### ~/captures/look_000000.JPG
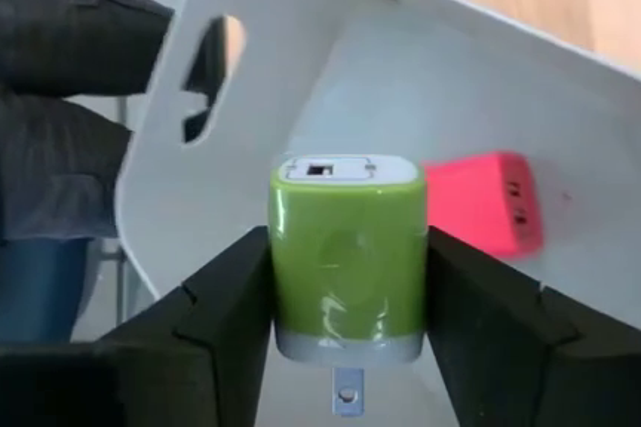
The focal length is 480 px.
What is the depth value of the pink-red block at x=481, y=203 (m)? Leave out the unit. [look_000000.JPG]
0.137
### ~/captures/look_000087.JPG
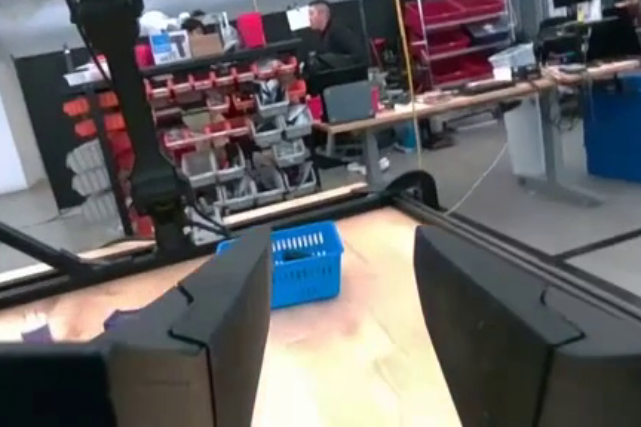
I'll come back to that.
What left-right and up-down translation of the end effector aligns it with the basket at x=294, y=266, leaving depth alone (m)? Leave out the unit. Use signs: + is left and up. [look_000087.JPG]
(+0.012, -0.236)
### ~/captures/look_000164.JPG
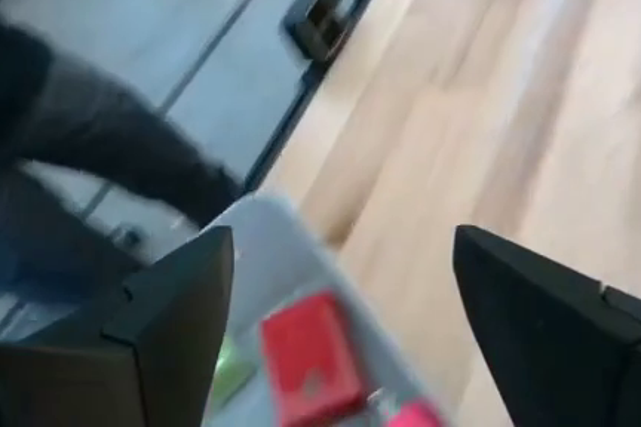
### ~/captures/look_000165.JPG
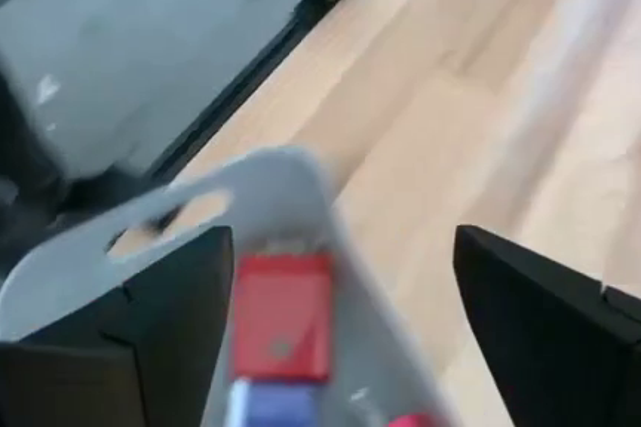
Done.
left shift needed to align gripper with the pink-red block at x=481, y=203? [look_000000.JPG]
no
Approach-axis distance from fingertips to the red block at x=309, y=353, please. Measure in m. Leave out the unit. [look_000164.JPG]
0.091
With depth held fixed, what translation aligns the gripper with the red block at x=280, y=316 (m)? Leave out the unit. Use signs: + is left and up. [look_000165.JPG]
(+0.017, -0.084)
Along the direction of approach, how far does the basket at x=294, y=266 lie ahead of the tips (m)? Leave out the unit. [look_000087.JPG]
0.360
